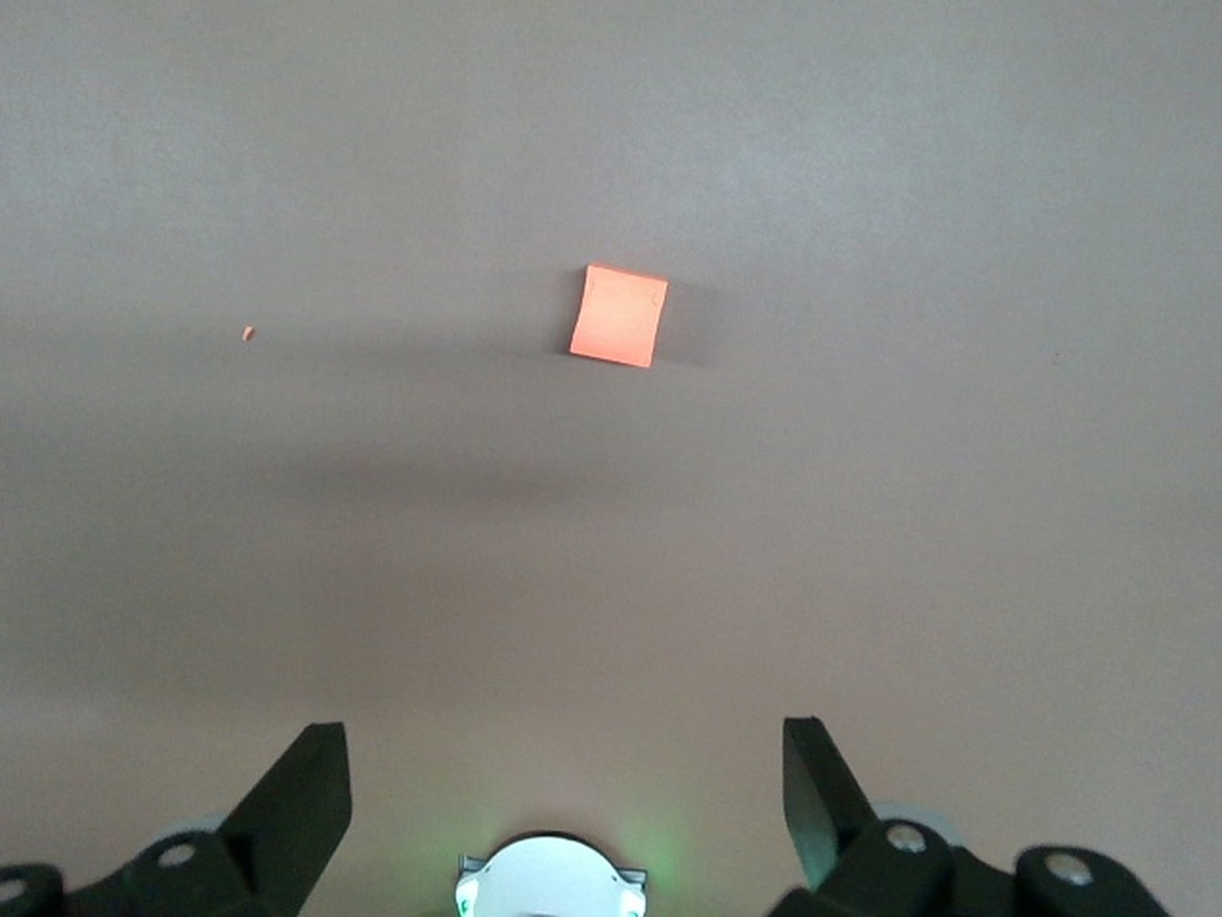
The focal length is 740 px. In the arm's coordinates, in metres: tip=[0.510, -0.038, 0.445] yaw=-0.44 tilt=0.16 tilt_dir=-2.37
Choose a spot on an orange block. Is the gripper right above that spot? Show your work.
Orange block: at (621, 316)
Spot straight below the gripper: (628, 387)
Error right in the picture ≈ -0.003 m
Error up in the picture ≈ 0.060 m
Picture right, in the arm's axes = (cos(yaw), sin(yaw)) = (cos(-0.44), sin(-0.44)) = (0.905, -0.426)
Picture up, in the arm's axes = (-sin(yaw), cos(yaw)) = (0.426, 0.905)
Move = error right × picture right + error up × picture up = -0.003 × (0.905, -0.426) + 0.060 × (0.426, 0.905) = (0.023, 0.056) m
Target = tip + move = (0.510, -0.038) + (0.023, 0.056) = (0.533, 0.018) m
Length of the move = √(0.023² + 0.056²) = 0.061 m
Lined up (within 0.02 m)? 0.061 ≥ 0.02, so no
